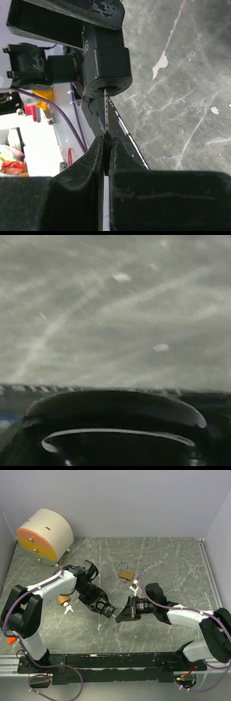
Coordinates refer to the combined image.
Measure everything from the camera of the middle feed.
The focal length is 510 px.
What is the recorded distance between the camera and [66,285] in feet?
0.763

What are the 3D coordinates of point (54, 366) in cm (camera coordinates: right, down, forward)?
(-3.7, 1.0, 32.4)

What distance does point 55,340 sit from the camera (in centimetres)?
28.8

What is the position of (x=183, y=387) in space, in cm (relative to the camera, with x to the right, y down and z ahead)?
(6.0, 3.3, 44.3)

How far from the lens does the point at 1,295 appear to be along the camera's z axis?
0.754 ft

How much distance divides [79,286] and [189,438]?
0.404 feet

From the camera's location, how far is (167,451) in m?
0.136

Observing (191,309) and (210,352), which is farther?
(210,352)

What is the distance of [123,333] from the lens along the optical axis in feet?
0.981

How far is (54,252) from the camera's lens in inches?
8.13

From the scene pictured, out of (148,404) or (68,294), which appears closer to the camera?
(148,404)

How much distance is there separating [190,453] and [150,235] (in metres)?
0.106

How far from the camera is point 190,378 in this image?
42.1 cm

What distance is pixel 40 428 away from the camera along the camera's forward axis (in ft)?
0.421

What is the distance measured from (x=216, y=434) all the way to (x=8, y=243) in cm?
11.0

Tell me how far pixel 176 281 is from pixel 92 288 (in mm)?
43
